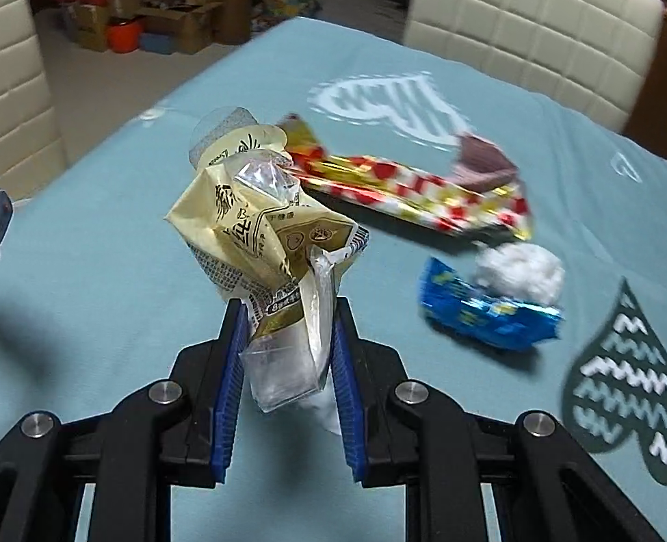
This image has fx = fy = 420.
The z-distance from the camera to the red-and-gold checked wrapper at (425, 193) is 29.9cm.
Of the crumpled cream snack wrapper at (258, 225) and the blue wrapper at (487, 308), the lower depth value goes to the crumpled cream snack wrapper.
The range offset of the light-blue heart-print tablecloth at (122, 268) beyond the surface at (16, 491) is 19.2cm.
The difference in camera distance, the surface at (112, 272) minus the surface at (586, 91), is -29.0cm.
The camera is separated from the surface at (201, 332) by 22.3cm.
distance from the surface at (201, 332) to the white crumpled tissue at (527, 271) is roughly 19.8cm
